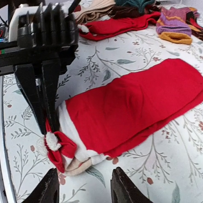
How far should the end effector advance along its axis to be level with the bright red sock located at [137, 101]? 8.2 cm.
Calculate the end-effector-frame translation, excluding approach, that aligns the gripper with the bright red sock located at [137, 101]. 6.2 cm right / 1.8 cm up.
